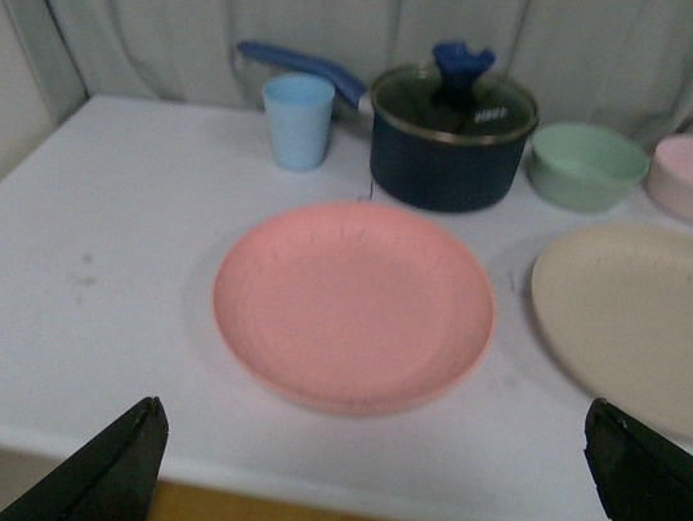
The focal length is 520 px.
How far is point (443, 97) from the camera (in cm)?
51.6
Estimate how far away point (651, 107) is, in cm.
58.6
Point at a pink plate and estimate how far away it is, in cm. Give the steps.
Position in the image: (352, 301)
Opposite edges: (213, 307), (493, 307)
Size in pixels = 493 - 213 = 280 px
True size: about 22.4 cm
Distance = focal length * true size / size in pixels = 520 * 22.4 / 280 = 41.6 cm
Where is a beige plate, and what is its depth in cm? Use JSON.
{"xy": [640, 319], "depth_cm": 43.2}
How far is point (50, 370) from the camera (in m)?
0.392
